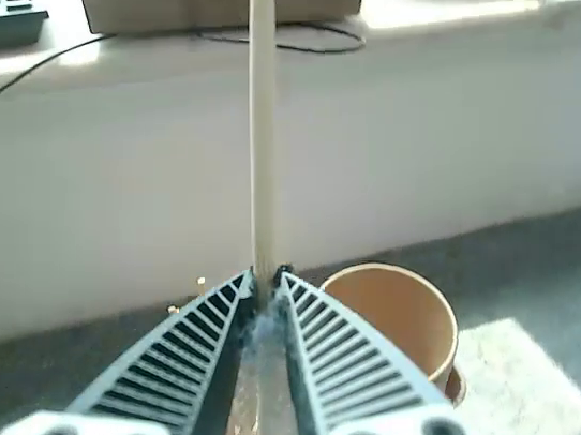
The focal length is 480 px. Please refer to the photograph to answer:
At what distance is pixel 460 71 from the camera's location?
15.98 inches

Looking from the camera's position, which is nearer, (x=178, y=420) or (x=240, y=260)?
(x=178, y=420)

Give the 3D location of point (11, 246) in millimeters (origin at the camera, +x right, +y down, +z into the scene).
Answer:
(-225, 24, 384)

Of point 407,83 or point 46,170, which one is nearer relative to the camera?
point 46,170

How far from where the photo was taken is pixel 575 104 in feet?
1.587

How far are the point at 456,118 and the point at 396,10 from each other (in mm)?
135

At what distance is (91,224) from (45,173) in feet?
0.205

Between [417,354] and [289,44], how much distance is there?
0.206 metres

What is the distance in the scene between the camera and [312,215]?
0.480m

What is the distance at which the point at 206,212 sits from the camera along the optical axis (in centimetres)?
43.0

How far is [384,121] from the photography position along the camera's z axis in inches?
16.67

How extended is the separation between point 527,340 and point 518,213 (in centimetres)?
17.1

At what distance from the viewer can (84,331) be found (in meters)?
0.463

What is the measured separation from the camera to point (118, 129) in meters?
0.344

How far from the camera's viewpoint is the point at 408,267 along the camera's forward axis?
1.787ft

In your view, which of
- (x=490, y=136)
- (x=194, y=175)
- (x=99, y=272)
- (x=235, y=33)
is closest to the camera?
(x=235, y=33)

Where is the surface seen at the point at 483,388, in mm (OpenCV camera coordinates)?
(170, 150, 438)

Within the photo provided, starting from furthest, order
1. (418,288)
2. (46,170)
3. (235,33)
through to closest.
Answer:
(46,170), (235,33), (418,288)

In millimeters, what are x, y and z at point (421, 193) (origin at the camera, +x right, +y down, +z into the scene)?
(136, -25, 509)

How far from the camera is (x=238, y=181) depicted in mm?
420

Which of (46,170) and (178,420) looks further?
(46,170)

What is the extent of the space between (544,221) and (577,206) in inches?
2.00
